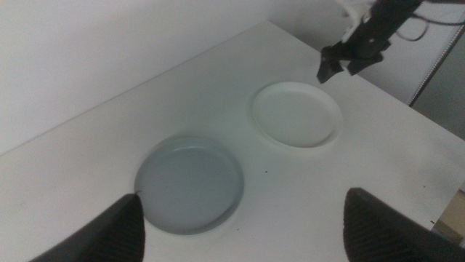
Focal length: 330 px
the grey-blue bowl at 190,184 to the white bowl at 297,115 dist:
269mm.
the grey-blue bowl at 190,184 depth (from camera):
599mm.
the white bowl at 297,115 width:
188mm.
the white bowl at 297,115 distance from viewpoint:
697mm.
